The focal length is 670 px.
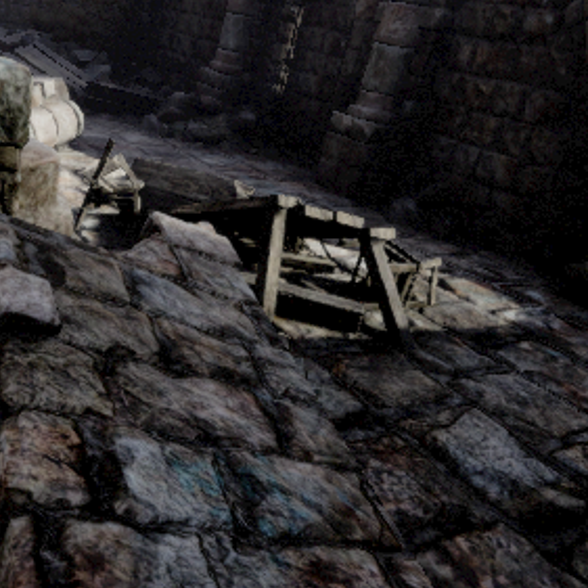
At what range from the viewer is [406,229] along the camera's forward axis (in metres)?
10.7

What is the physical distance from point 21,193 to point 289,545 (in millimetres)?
2056

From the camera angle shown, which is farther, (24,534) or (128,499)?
(128,499)

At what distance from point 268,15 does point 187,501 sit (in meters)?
14.3

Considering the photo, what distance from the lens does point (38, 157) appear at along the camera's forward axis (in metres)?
3.04

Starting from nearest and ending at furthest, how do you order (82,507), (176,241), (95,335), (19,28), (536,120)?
(82,507)
(95,335)
(176,241)
(536,120)
(19,28)

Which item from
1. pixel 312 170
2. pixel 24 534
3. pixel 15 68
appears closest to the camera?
pixel 24 534

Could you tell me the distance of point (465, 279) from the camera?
349 inches

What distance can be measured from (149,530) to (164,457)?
28cm

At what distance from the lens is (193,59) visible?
16869mm

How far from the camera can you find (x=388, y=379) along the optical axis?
5683 mm

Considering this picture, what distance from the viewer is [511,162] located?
10.6 metres

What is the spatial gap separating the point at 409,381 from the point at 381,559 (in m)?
3.80

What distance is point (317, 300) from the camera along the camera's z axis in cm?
634

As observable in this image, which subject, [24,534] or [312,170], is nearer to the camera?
[24,534]

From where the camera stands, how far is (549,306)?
8.55m

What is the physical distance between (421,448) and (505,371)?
75.4 inches

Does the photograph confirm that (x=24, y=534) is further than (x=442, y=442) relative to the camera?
No

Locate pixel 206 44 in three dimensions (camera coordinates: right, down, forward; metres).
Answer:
(-2.23, -5.91, 16.43)

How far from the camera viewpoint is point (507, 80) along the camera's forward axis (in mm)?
10610

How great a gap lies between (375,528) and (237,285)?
139cm

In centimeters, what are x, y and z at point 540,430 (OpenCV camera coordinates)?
(183, 107, 558)

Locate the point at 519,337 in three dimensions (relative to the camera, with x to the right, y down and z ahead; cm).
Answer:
(217, 48, 732)
